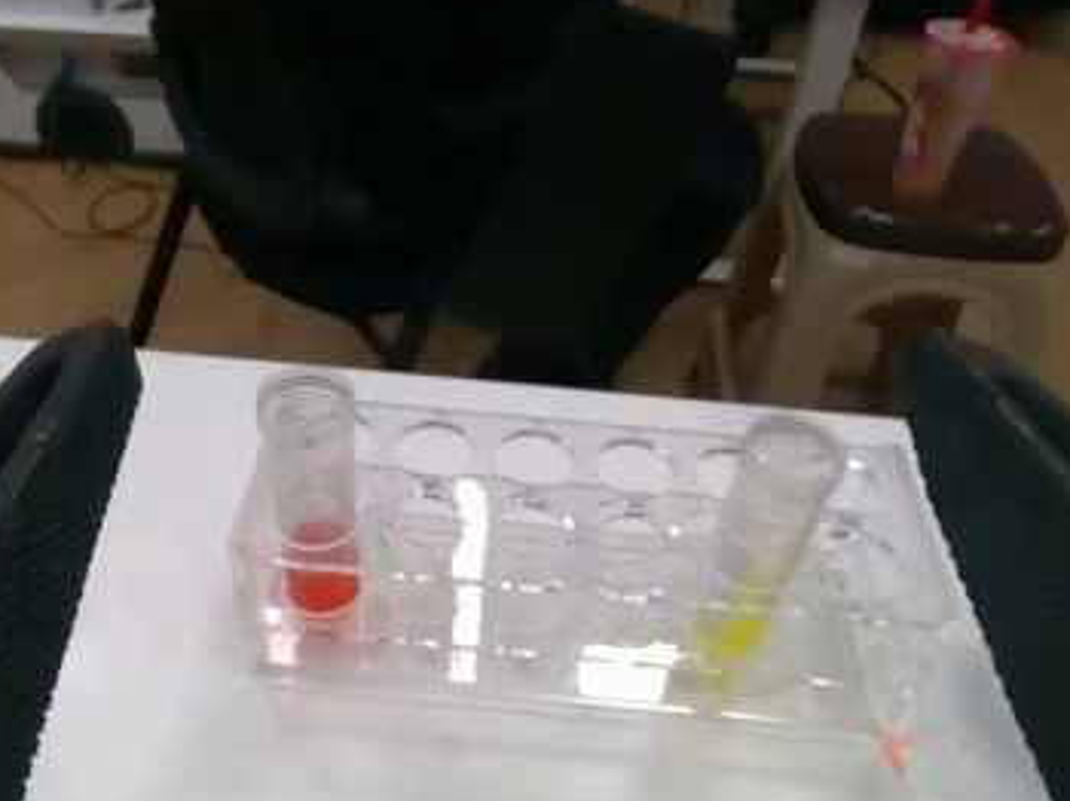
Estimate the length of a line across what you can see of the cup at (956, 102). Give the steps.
Physical span ≈ 18.0 cm
Endpoints: (934, 194), (974, 28)
Apparent span = √((974 − 934)² + (194 − 28)²) = 171 px
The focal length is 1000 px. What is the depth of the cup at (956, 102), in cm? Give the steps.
Distance from the camera = focal length × physical span / apparent span = 1000 × 18.0 / 171 = 105.3 cm
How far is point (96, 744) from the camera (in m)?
0.350
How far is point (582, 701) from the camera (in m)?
0.364
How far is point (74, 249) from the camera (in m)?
1.838
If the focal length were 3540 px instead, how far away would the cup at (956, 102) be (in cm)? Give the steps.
Distance from the camera = focal length × physical span / apparent span = 3540 × 18.0 / 171 = 372.6 cm
